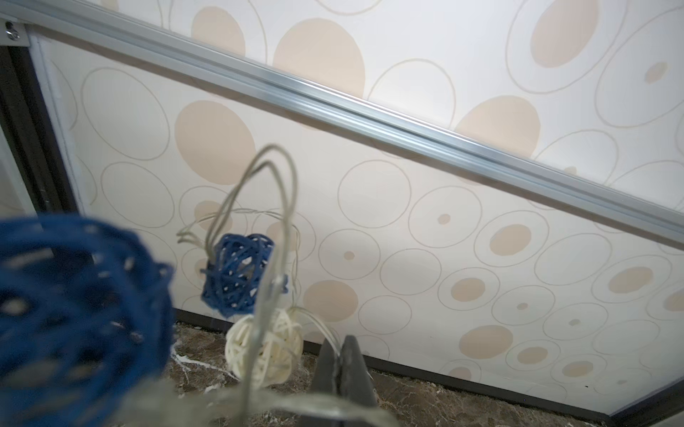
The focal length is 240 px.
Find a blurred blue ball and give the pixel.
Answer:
(74,307)

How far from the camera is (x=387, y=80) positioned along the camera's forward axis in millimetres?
267

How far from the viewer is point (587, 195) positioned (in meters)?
0.291

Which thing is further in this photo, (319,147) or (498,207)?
(498,207)

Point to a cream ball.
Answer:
(264,350)

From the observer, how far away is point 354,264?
1.350ft

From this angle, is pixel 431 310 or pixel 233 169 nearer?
pixel 233 169

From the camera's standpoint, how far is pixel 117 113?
300mm

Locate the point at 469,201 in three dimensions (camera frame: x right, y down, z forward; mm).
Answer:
(184, -16, 339)

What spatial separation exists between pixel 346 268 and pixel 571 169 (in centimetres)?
33.7

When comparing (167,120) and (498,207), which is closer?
(167,120)

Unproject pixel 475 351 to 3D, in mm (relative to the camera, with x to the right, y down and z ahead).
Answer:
(291, 275, 509)

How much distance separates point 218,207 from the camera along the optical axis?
36.6 cm

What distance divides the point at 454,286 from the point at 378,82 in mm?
343

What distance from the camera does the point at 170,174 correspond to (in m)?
0.340

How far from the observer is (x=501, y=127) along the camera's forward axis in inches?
11.21

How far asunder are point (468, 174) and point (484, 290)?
22.5 cm

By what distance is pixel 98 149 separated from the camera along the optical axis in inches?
12.80

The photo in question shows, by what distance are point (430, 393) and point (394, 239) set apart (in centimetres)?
32.6
